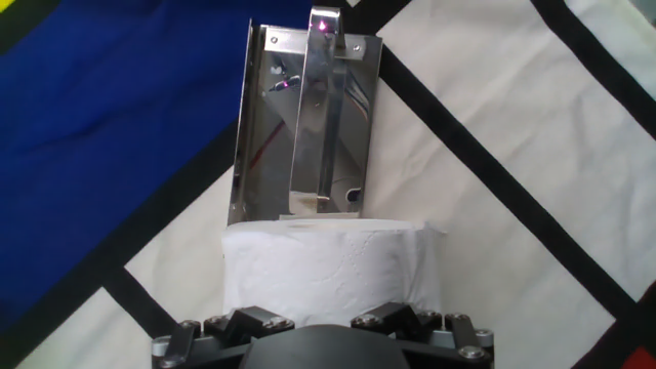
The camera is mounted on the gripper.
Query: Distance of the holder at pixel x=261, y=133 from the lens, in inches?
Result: 14.1 in
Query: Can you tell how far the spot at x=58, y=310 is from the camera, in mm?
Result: 348 mm
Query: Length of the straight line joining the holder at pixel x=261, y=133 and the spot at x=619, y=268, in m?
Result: 0.301 m
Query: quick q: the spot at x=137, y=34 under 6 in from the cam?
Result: no
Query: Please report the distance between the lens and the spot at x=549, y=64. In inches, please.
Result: 14.7 in
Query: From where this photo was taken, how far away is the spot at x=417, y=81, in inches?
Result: 14.5 in
